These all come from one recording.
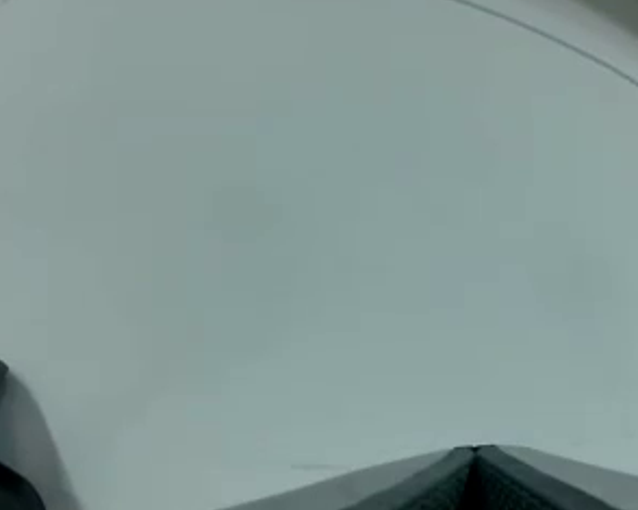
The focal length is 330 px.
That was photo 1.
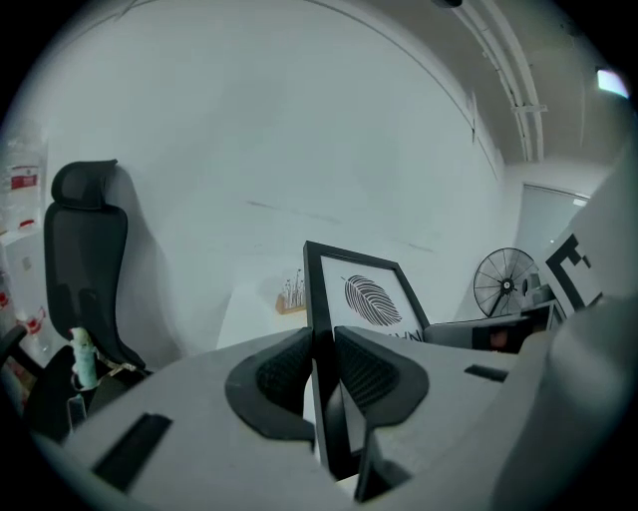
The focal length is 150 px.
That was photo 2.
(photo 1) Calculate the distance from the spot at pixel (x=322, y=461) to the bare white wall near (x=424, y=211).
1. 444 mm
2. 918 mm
1
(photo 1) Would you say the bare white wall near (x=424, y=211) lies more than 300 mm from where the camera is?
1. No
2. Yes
2
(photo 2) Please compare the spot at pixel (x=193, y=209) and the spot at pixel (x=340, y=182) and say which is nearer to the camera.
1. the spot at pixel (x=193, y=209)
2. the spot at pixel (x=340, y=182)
1
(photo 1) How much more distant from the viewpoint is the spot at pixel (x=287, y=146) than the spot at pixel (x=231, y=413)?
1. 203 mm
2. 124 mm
2
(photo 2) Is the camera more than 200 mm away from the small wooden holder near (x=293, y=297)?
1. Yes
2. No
1
